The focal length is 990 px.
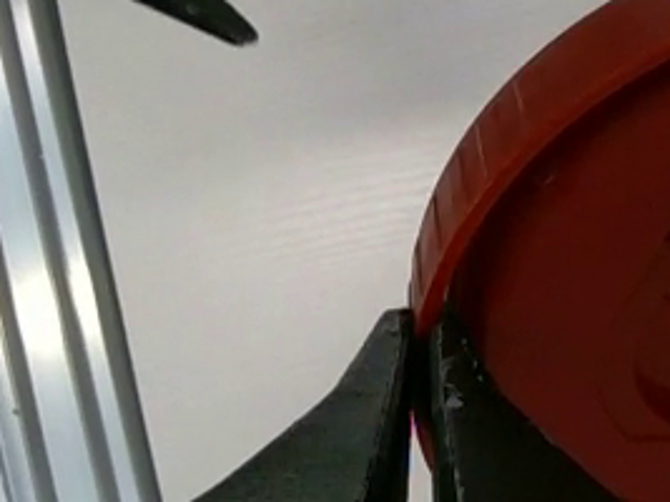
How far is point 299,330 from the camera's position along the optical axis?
1.348 ft

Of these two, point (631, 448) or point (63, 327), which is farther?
point (63, 327)

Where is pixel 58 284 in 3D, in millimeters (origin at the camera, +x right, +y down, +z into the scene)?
(-119, 14, 446)

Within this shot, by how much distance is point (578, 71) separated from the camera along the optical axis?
0.122m

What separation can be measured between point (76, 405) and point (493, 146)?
13.83 inches

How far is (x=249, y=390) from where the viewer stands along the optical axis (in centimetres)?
41.9

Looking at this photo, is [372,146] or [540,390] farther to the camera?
[372,146]

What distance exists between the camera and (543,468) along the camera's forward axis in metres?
0.087

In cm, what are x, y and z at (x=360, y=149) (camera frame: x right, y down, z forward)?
(1.1, -4.2, 40.0)

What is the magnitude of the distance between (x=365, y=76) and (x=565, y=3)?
86 millimetres

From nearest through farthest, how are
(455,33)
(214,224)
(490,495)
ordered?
(490,495), (455,33), (214,224)

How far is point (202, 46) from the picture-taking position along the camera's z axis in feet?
1.387

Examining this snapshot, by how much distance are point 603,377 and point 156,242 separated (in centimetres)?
29.7

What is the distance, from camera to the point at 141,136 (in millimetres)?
433

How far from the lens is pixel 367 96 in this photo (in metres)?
0.399

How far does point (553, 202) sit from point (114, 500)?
342mm

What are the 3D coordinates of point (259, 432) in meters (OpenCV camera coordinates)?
(-0.030, 0.075, 0.418)

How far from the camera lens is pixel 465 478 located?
3.36 inches

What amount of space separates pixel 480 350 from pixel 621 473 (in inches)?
1.51

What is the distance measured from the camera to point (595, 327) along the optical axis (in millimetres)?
155

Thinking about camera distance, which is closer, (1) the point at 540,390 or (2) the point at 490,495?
(2) the point at 490,495

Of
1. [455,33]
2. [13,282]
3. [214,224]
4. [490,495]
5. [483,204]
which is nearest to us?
[490,495]

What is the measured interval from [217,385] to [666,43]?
0.331 m
